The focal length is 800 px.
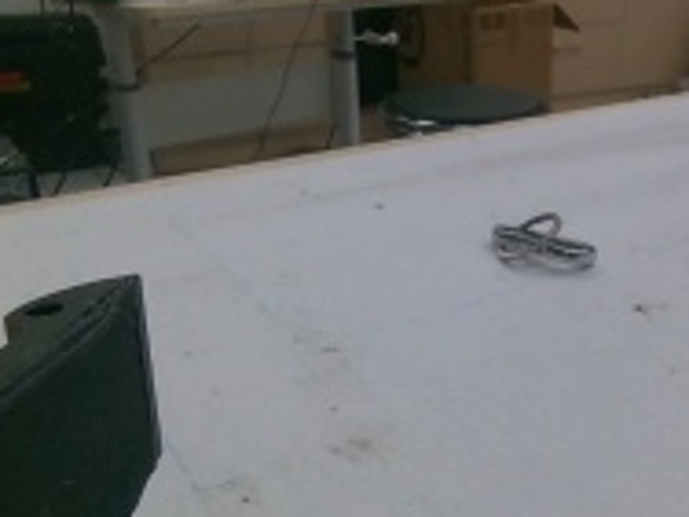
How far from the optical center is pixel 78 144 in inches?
106.24

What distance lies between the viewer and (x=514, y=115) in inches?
55.05

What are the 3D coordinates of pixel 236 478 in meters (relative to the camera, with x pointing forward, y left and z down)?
(0.214, 0.028, 0.058)

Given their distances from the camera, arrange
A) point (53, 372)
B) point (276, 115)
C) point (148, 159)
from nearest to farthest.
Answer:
point (53, 372), point (148, 159), point (276, 115)

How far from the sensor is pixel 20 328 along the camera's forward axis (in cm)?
8.4

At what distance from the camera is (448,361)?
260 millimetres

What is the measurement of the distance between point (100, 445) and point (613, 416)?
6.99 inches

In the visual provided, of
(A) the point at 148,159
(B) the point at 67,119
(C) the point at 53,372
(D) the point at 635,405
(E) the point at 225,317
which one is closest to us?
(C) the point at 53,372

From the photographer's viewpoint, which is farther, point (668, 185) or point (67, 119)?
point (67, 119)

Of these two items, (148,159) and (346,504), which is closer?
(346,504)

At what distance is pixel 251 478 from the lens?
0.213m

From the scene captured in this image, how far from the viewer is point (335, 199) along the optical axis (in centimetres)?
41.5

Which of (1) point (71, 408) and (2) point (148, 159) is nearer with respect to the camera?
(1) point (71, 408)

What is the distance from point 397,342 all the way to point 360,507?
8.3cm

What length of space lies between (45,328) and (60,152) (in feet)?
9.115

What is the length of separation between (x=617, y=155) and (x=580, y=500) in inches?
12.52

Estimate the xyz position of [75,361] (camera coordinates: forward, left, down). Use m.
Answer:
(0.080, 0.025, 0.010)

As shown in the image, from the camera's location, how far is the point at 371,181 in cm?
44.1

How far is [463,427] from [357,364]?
0.048 metres

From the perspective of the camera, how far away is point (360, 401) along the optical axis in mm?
243

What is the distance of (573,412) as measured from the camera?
229mm

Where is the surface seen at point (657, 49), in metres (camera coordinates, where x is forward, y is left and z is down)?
(3.099, -1.270, -0.850)

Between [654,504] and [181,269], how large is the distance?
21.7cm
